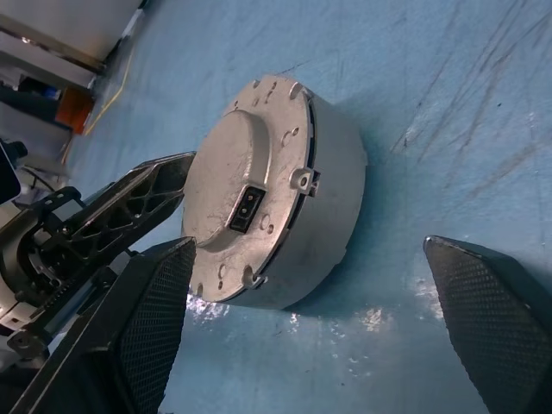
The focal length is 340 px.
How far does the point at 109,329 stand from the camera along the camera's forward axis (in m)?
0.061

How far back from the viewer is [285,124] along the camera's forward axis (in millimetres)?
120

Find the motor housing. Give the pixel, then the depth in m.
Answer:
(335,202), 0.117 m

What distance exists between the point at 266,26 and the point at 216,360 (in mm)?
235

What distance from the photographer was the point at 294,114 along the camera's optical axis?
0.117 m

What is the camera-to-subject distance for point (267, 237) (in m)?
0.113

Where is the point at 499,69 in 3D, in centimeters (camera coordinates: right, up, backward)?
(7.5, 4.6, -11.1)

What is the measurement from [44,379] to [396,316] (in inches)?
4.00

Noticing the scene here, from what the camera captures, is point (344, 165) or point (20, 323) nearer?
point (344, 165)

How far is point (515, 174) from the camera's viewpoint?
0.100 meters

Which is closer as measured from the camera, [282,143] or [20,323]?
[282,143]

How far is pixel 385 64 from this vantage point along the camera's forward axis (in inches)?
6.07

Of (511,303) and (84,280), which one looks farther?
(84,280)

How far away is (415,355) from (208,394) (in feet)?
0.422

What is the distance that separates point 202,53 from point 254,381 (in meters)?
0.316

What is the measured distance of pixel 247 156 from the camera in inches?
4.64

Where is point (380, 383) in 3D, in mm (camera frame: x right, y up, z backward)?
(37, -60, -115)

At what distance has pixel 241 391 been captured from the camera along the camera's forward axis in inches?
6.66
